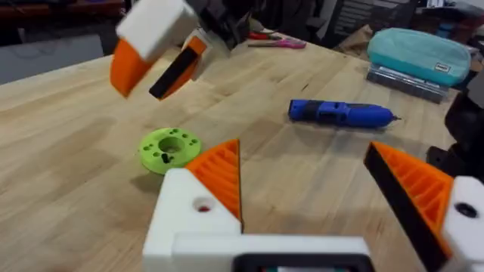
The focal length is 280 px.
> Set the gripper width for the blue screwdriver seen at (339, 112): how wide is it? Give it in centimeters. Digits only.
4.8
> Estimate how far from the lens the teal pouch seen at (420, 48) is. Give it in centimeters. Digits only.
70.3
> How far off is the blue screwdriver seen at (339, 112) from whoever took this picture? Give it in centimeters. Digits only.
51.9
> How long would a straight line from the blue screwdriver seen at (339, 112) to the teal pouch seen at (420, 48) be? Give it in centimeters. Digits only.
37.4
